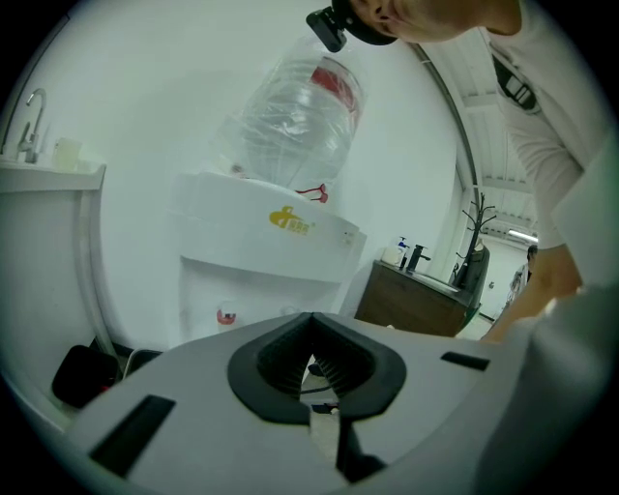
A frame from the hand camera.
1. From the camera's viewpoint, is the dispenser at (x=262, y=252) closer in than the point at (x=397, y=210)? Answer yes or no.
yes
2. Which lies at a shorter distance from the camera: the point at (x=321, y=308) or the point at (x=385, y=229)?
the point at (x=321, y=308)
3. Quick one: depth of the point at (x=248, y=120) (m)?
0.188 m
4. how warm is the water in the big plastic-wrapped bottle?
Can't tell from a photo.
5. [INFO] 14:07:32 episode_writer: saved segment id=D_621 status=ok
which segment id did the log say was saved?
D_621
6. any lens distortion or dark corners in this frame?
Yes, fisheye distortion and dark corners.
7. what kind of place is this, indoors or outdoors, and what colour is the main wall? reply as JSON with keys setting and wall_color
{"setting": "indoors", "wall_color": "white"}
